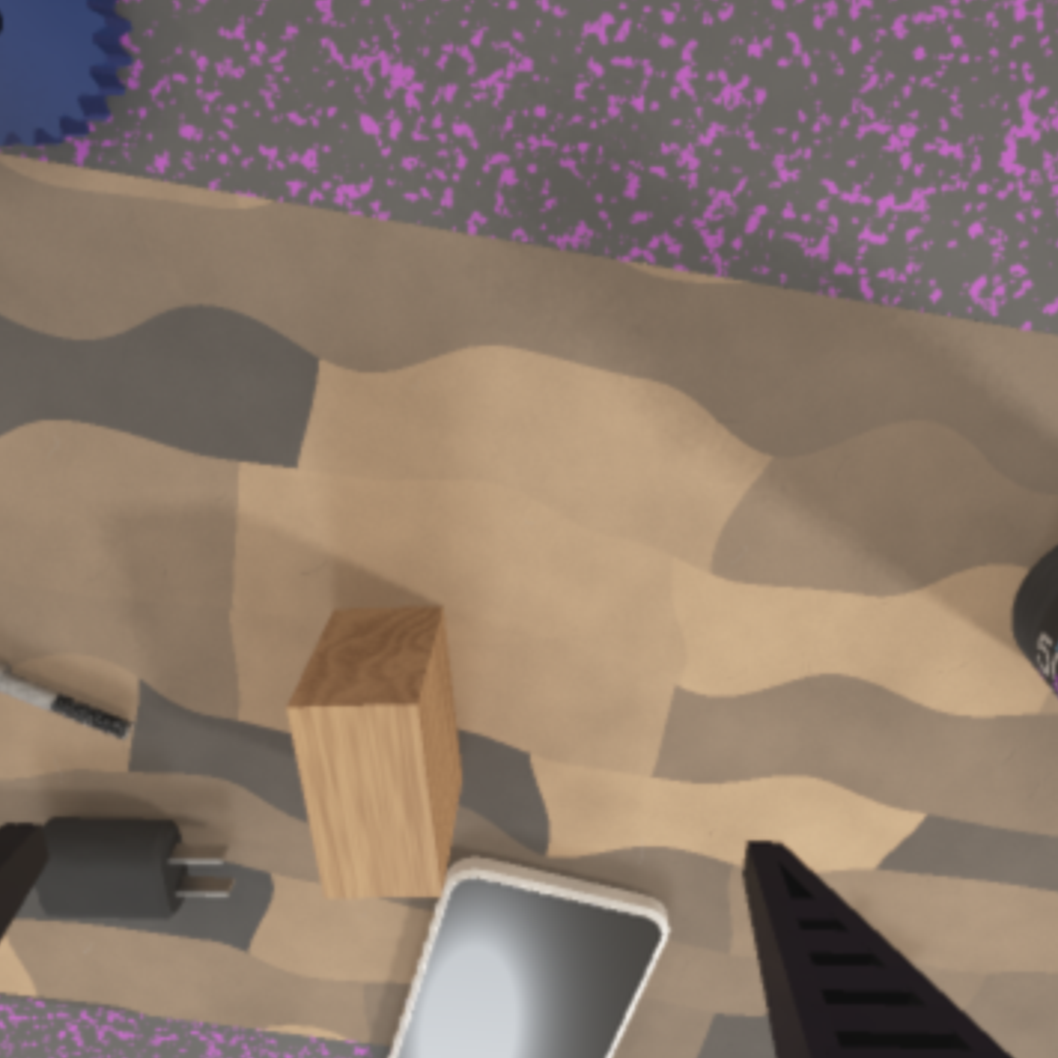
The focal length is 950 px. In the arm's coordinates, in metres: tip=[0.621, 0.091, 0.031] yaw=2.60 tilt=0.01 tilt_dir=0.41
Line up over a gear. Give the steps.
Gear: pixel (10, 64)
Spot straight below the gripper: (475, 517)
Offset right in the picture ≈ -0.090 m
Offset up in the picture ≈ 0.101 m
Picture right, in the arm's axes = (cos(yaw), sin(yaw)) = (cos(2.60), sin(2.60)) = (-0.857, 0.516)
Picture up, in the arm's axes = (-sin(yaw), cos(yaw)) = (-0.516, -0.857)
Move = offset right × picture right + offset up × picture up = -0.090 × (-0.857, 0.516) + 0.101 × (-0.516, -0.857) = (0.025, -0.133) m
Goal = tip + move = (0.621, 0.091) + (0.025, -0.133) = (0.646, -0.042) m
Length of the move = √(0.025² + (-0.133)²) = 0.135 m
Lined up already (within 0.02 m)? 0.135 ≥ 0.02, so no
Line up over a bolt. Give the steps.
Bolt: pixel (49, 698)
Spot straight below the gripper: (475, 517)
Offset right in the picture ≈ -0.118 m
Offset up in the picture ≈ -0.054 m
Picture right, in the arm's axes = (cos(yaw), sin(yaw)) = (cos(2.60), sin(2.60)) = (-0.857, 0.516)
Picture up, in the arm's axes = (-sin(yaw), cos(yaw)) = (-0.516, -0.857)
Move = offset right × picture right + offset up × picture up = -0.118 × (-0.857, 0.516) + (-0.054) × (-0.516, -0.857) = (0.129, -0.015) m
Goal = tip + move = (0.621, 0.091) + (0.129, -0.015) = (0.750, 0.076) m
Length of the move = √(0.129² + (-0.015)²) = 0.130 m
Lined up already (within 0.02 m)? 0.130 ≥ 0.02, so no
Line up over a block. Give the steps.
Block: pixel (379, 752)
Spot straight below the gripper: (475, 517)
Offset right in the picture ≈ -0.018 m
Offset up in the picture ≈ -0.039 m
Picture right, in the arm's axes = (cos(yaw), sin(yaw)) = (cos(2.60), sin(2.60)) = (-0.857, 0.516)
Picture up, in the arm's axes = (-sin(yaw), cos(yaw)) = (-0.516, -0.857)
Move = offset right × picture right + offset up × picture up = -0.018 × (-0.857, 0.516) + (-0.039) × (-0.516, -0.857) = (0.036, 0.024) m
Goal = tip + move = (0.621, 0.091) + (0.036, 0.024) = (0.657, 0.115) m
Length of the move = √(0.036² + 0.024²) = 0.043 m
Lined up already (within 0.02 m)? 0.043 ≥ 0.02, so no
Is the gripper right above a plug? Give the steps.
Plug: pixel (123, 868)
Spot straight below the gripper: (475, 517)
Offset right in the picture ≈ -0.101 m
Offset up in the picture ≈ -0.103 m
Picture right, in the arm's axes = (cos(yaw), sin(yaw)) = (cos(2.60), sin(2.60)) = (-0.857, 0.516)
Picture up, in the arm's axes = (-sin(yaw), cos(yaw)) = (-0.516, -0.857)
Move = offset right × picture right + offset up × picture up = -0.101 × (-0.857, 0.516) + (-0.103) × (-0.516, -0.857) = (0.140, 0.036) m
Goal = tip + move = (0.621, 0.091) + (0.140, 0.036) = (0.761, 0.127) m
Length of the move = √(0.140² + 0.036²) = 0.145 m
Lined up (within 0.02 m)? 0.145 ≥ 0.02, so no
